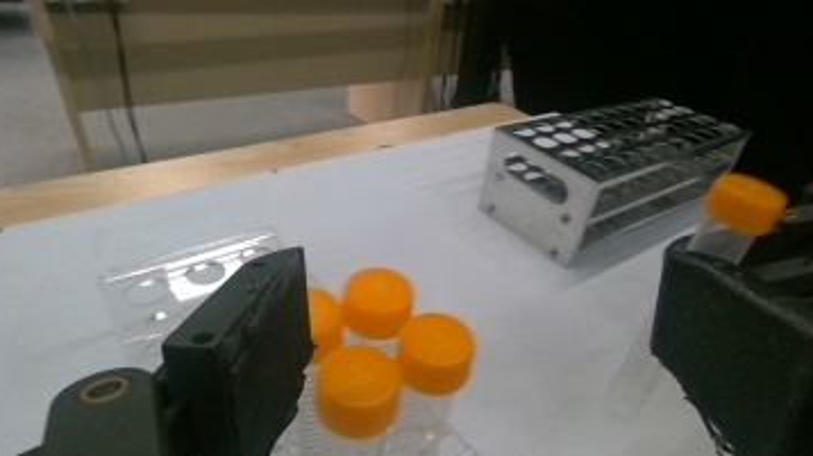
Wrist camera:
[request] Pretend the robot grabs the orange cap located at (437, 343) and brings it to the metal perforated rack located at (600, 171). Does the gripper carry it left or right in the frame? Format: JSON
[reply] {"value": "right"}
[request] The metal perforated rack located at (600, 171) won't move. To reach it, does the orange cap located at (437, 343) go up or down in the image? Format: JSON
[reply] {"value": "up"}
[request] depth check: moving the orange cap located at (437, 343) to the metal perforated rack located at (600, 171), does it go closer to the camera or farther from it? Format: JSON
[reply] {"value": "farther"}
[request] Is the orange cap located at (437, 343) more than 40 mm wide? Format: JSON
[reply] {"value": false}
